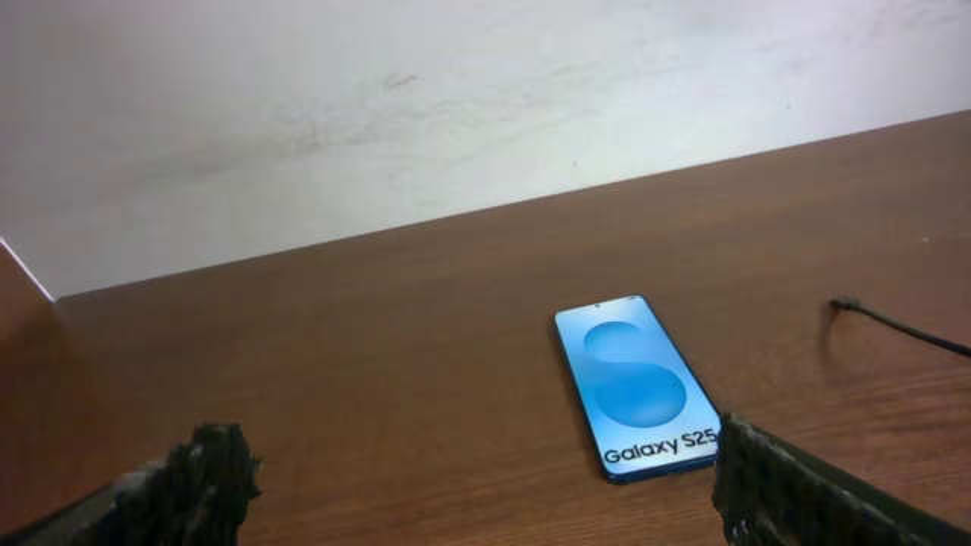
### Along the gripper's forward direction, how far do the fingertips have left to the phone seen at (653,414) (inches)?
6.2 inches

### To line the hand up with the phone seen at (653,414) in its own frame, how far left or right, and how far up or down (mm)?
right 101 millimetres, then down 134 millimetres

